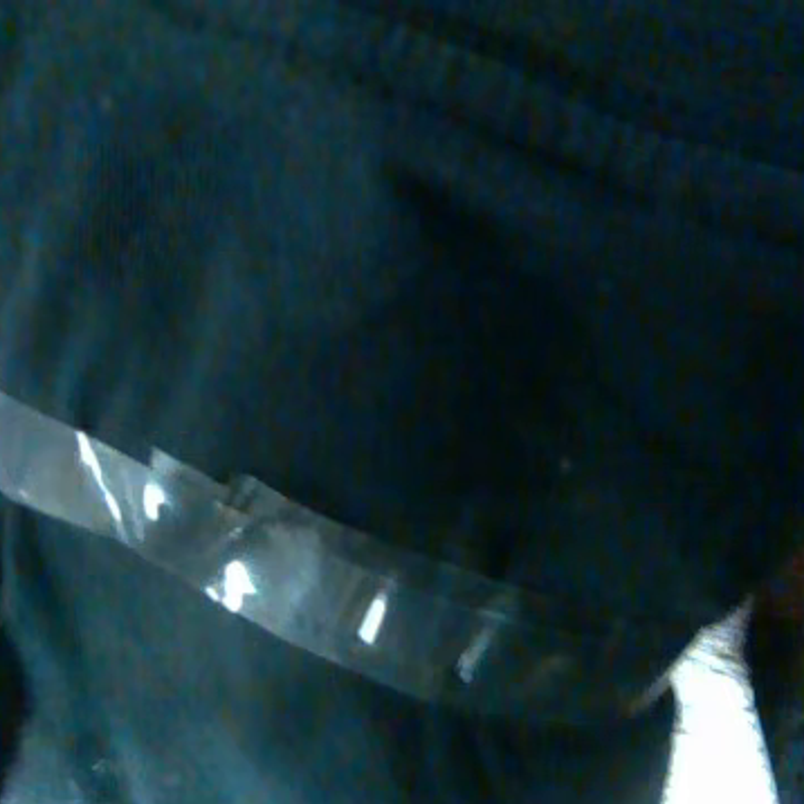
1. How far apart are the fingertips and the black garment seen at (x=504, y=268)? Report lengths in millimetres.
Roughly 55 mm
